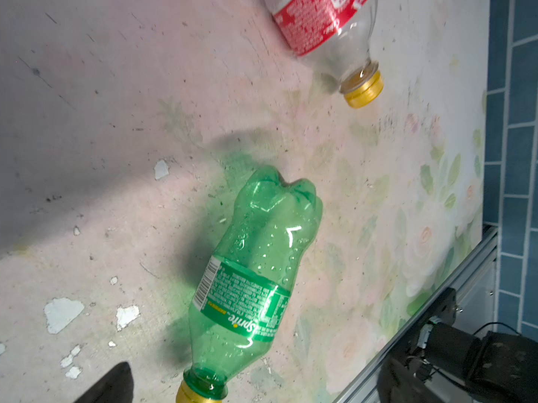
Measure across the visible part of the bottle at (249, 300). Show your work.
Physical size ≈ 5.6 cm
Edge pixels: (201, 281), (283, 314)
Size in the image = sqrt((283 - 201)^2 + (314 - 281)^2) = 88 px
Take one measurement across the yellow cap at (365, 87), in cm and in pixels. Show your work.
Physical size ≈ 2.5 cm
Edge pixels: (355, 73), (374, 99)
Size in the image = sqrt((374 - 355)^2 + (99 - 73)^2) = 32 px
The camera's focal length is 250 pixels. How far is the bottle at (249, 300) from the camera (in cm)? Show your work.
Depth = focal length * physical size / size in the image = 250 * 5.6 / 88 = 15.9 cm
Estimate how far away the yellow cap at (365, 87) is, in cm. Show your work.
Depth = focal length * physical size / size in the image = 250 * 2.5 / 32 = 19.5 cm
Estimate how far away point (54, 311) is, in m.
0.148
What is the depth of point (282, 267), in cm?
15.8
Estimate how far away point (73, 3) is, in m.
0.133
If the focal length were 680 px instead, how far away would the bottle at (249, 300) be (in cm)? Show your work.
Depth = focal length * physical size / size in the image = 680 * 5.6 / 88 = 43.3 cm
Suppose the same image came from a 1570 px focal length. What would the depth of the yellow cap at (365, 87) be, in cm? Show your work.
Depth = focal length * physical size / size in the image = 1570 * 2.5 / 32 = 122.7 cm
